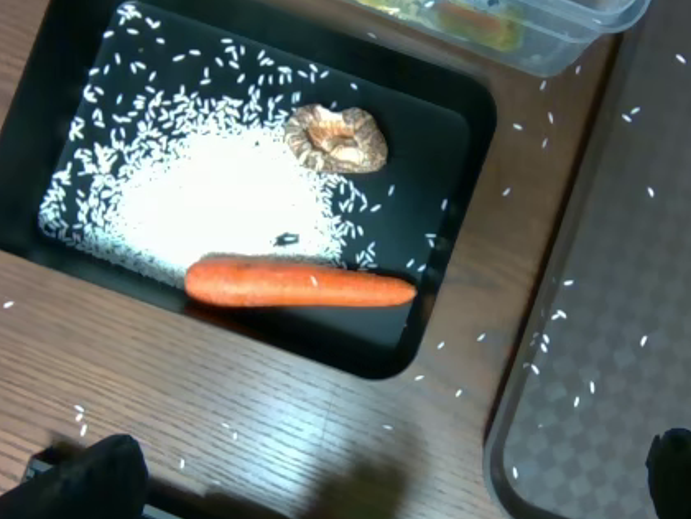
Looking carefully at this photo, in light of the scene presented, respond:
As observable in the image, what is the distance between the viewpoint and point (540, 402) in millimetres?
330

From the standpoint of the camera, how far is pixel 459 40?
34.3cm

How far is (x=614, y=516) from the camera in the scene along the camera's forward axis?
1.056 feet

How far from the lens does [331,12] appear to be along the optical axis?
0.36 metres

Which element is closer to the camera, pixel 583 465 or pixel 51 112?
pixel 583 465

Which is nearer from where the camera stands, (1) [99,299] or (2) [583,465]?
(2) [583,465]

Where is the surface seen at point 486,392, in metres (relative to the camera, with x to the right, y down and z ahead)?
(0.091, 0.085, 0.334)

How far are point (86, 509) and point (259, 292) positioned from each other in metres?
0.25

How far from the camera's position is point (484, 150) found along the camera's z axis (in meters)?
0.34

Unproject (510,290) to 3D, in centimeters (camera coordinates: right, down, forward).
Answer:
(10.7, 2.0, 33.6)

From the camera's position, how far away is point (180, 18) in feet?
1.20

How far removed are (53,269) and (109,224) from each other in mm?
45

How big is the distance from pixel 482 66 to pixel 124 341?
29.4 centimetres

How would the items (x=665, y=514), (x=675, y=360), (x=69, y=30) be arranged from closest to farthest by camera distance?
1. (x=665, y=514)
2. (x=675, y=360)
3. (x=69, y=30)

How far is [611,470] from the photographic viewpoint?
32.3 centimetres

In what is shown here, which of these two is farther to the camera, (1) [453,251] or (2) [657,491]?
(1) [453,251]

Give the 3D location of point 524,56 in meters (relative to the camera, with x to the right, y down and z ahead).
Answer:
(0.112, -0.127, 0.326)

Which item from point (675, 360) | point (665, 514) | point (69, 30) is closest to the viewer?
point (665, 514)

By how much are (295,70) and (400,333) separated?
185 millimetres

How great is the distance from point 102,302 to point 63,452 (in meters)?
0.10

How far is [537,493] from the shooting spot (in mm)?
327

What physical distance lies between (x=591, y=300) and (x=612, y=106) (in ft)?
0.42

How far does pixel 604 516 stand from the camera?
322 mm
